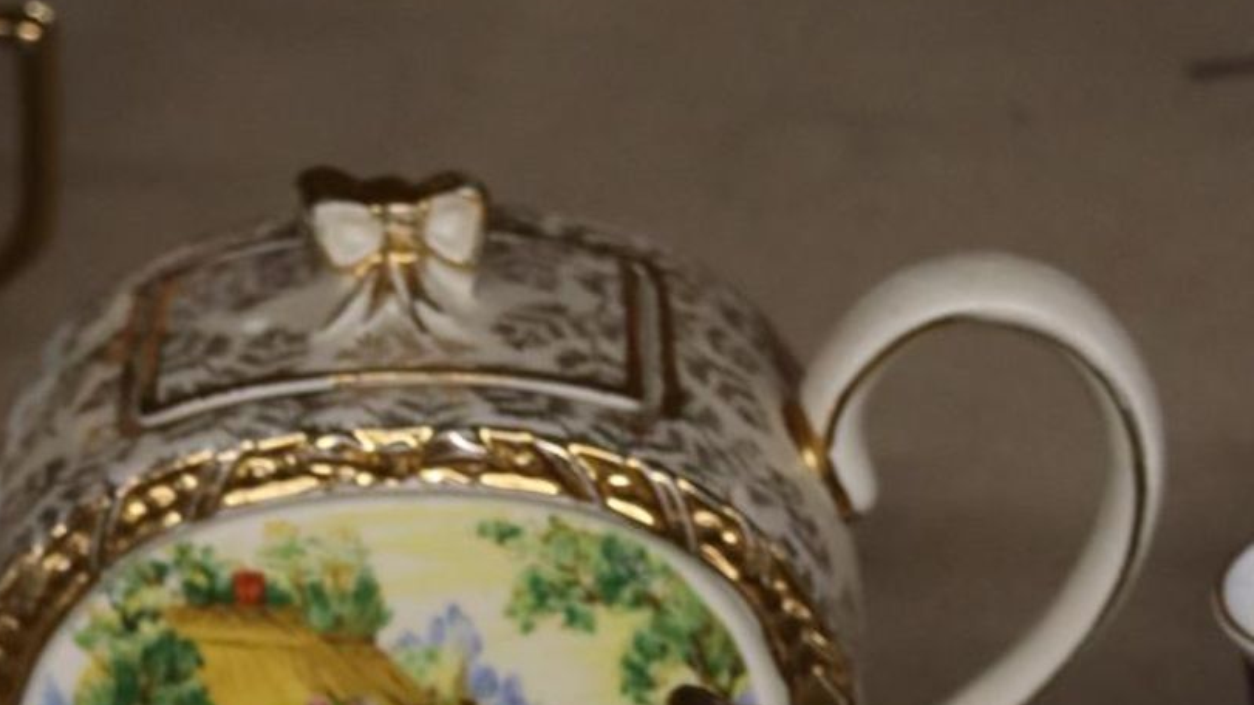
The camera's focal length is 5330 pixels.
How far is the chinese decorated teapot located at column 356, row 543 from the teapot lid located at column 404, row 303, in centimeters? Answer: approximately 3.7cm
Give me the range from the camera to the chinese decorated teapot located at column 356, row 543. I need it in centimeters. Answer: approximately 74.1cm
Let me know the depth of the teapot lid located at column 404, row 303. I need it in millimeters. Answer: approximately 753mm
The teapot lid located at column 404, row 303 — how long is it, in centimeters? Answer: approximately 9.6cm
